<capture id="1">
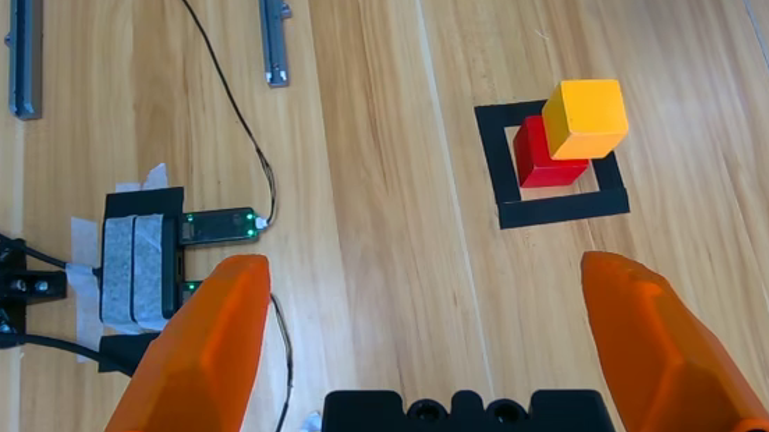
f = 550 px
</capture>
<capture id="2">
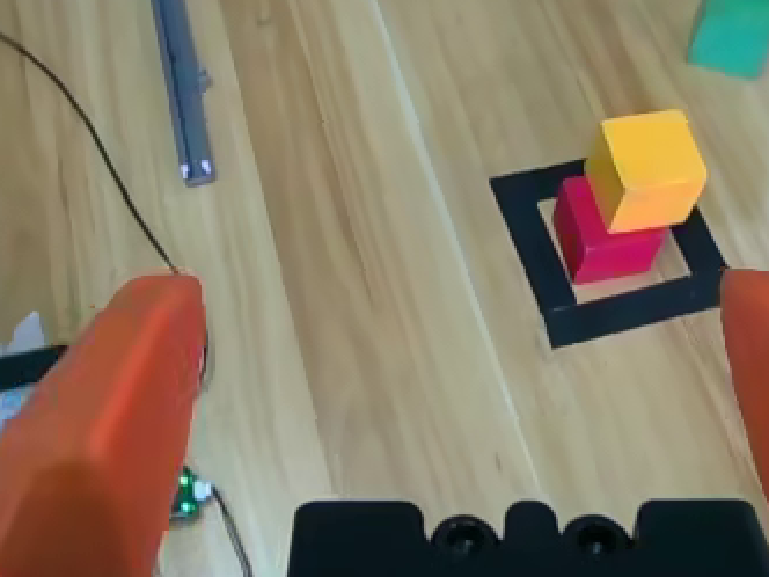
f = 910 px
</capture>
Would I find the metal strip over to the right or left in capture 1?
left
